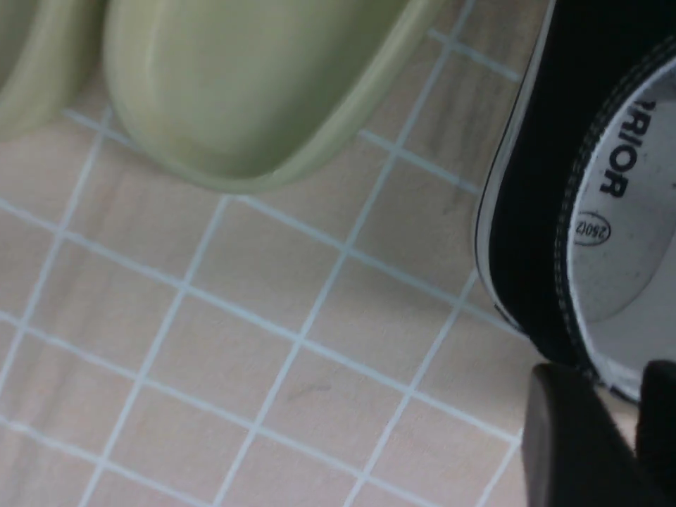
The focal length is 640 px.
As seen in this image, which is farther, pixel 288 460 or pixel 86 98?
pixel 288 460

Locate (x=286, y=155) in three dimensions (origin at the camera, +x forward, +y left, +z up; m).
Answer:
(0.201, 0.016, 0.031)

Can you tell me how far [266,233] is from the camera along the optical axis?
23.6cm

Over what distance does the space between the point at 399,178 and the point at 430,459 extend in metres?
0.113

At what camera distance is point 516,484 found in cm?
25.6

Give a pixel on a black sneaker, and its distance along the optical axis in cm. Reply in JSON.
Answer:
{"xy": [521, 210], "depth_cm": 19.1}

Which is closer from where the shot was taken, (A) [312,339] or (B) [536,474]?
(B) [536,474]

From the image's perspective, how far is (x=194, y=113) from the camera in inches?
8.27

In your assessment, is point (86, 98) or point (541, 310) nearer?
point (541, 310)

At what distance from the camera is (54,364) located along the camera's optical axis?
9.75 inches

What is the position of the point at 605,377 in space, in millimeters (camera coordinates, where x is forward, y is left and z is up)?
(159, -67, -31)

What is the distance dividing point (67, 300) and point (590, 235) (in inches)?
7.72

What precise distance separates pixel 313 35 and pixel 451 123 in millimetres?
58

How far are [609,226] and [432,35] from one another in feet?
0.309

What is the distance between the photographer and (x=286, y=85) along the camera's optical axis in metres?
0.207

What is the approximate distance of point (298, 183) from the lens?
232 millimetres

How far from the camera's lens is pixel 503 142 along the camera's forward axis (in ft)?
0.715

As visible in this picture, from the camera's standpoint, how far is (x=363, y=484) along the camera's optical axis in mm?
257
